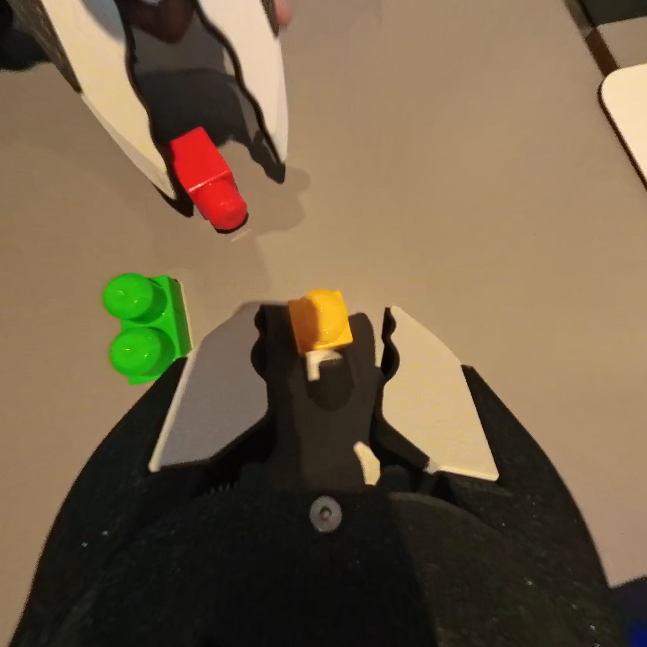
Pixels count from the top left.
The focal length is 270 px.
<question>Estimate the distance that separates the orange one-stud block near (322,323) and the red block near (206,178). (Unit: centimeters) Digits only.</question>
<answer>12.2</answer>
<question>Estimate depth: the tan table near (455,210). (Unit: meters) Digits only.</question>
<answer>0.212</answer>
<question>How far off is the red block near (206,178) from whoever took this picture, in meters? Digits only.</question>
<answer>0.170</answer>
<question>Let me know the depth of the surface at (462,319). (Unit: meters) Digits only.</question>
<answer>0.197</answer>
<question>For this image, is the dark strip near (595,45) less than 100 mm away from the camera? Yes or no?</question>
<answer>no</answer>
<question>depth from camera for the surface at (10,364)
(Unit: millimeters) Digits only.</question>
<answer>174</answer>
